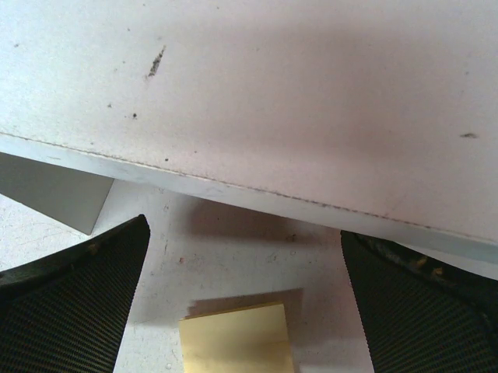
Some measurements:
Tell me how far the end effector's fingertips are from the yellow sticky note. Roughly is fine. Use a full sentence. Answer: The distance from the fingertips to the yellow sticky note is 55 mm.
